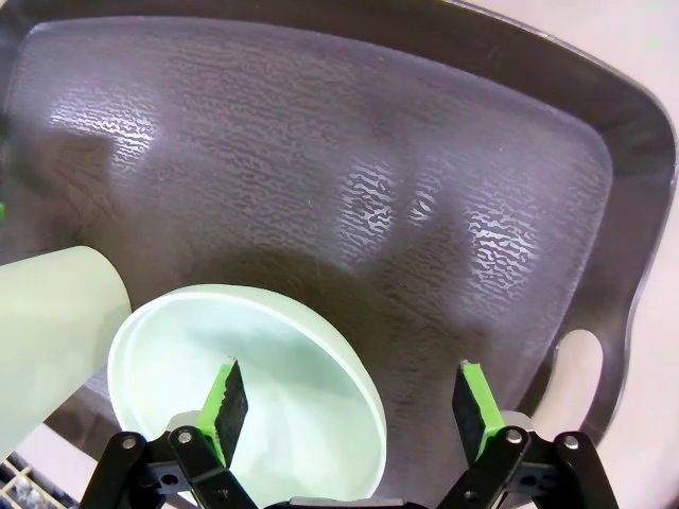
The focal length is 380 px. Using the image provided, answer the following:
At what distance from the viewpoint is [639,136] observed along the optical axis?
116 mm

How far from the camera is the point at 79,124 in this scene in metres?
0.168

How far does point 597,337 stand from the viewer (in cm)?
13.6

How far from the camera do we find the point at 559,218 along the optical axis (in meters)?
0.143

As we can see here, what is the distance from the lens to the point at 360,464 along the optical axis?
0.137m

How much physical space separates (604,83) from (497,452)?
0.130 m

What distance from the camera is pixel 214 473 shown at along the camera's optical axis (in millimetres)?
81

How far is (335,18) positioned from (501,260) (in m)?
0.119

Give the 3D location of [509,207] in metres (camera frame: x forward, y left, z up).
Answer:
(0.146, -0.069, 0.023)

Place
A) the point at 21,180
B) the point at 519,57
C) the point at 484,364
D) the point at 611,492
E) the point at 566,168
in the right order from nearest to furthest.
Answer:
1. the point at 611,492
2. the point at 519,57
3. the point at 566,168
4. the point at 484,364
5. the point at 21,180

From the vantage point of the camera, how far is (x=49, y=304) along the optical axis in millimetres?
128

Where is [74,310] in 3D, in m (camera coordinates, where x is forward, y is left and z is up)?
(0.143, 0.118, -0.021)

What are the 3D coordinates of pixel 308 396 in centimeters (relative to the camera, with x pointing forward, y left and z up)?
(16.1, 1.4, -5.8)

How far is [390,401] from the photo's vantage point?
0.576ft

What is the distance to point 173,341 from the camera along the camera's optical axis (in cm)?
14.5

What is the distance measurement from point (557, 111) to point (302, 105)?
0.106 meters

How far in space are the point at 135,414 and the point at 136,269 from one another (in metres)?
0.074

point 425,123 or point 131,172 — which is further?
point 131,172

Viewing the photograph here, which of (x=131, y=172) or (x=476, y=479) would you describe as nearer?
(x=476, y=479)

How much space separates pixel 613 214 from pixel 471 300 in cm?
7.4

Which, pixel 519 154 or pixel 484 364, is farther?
pixel 484 364

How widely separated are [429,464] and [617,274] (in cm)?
13.4

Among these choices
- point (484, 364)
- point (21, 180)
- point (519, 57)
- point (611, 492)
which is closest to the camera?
point (611, 492)
